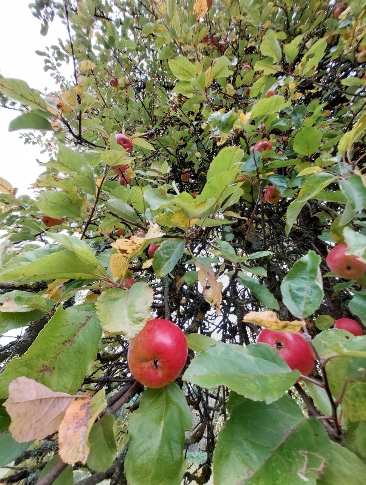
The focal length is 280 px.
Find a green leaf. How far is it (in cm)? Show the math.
Position in the image: (242, 370)
Edge pixels: (190, 363), (297, 377)
Span in pixels = sqrt((297 - 190)**2 + (377 - 363)**2) = 108 px
Actual span ~ 8.0 cm
Depth = focal length * actual span / span in pixels = 280 * 8.0 / 108 = 20.7 cm
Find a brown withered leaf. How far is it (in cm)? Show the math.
Position in the image: (78, 428)
Edge pixels: (65, 462), (99, 391)
Span in pixels = sqrt((99 - 65)**2 + (462 - 391)**2) = 79 px
Actual span ~ 6.0 cm
Depth = focal length * actual span / span in pixels = 280 * 6.0 / 79 = 21.3 cm
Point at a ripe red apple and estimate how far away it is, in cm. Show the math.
Position in the image: (158, 353)
Edge pixels: (146, 385), (168, 321)
Span in pixels = sqrt((168 - 146)**2 + (385 - 321)**2) = 68 px
Actual span ~ 7.1 cm
Depth = focal length * actual span / span in pixels = 280 * 7.1 / 68 = 29.2 cm
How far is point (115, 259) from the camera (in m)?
0.28
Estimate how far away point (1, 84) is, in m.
0.36
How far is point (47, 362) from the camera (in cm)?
26.0
